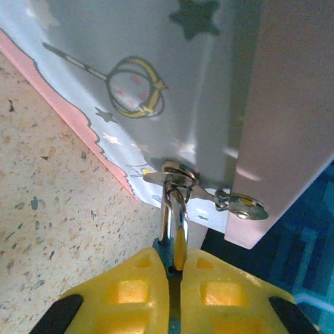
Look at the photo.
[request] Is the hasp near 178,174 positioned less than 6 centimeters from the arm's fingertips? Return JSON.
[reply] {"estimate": true}
